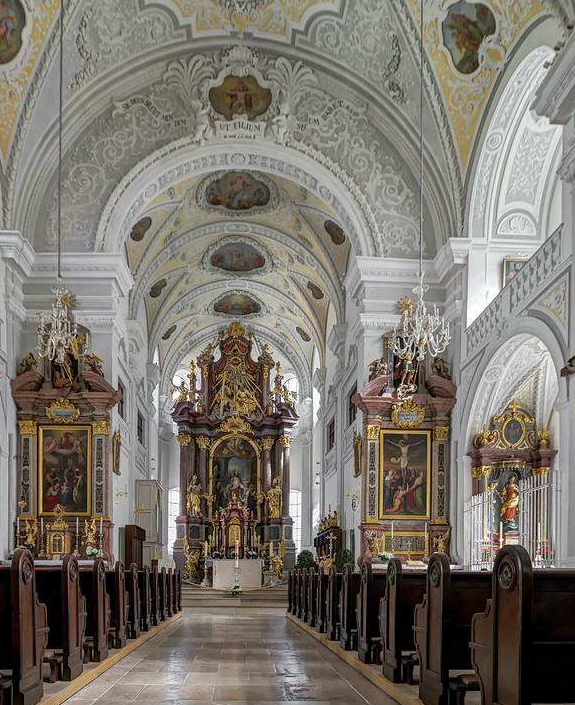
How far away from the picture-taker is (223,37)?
52.3ft

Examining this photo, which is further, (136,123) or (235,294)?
(235,294)

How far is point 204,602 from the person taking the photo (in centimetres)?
2123

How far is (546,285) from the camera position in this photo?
11.3 m

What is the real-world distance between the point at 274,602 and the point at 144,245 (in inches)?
371

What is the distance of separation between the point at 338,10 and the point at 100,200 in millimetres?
5837

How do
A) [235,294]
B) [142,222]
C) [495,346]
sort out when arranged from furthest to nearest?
1. [235,294]
2. [142,222]
3. [495,346]

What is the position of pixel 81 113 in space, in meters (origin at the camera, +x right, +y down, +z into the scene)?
(-3.86, -4.48, 16.14)

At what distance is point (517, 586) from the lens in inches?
161

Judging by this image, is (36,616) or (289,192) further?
(289,192)

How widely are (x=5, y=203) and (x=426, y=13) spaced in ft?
25.5

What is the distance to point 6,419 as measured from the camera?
51.4 ft

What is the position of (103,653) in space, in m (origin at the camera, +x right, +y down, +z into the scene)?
(-1.66, 2.73, 7.68)

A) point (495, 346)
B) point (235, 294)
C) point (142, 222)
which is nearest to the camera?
point (495, 346)

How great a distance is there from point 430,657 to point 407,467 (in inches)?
448

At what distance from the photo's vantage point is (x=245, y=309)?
30.6 metres

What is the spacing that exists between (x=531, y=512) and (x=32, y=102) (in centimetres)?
1095

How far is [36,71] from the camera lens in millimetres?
14533

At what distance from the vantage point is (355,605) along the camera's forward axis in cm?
928

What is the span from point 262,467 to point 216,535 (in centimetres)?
288

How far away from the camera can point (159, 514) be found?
27.6 meters

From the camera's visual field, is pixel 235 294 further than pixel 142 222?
Yes

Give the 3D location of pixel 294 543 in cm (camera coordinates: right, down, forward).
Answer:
(23, 661, 2989)
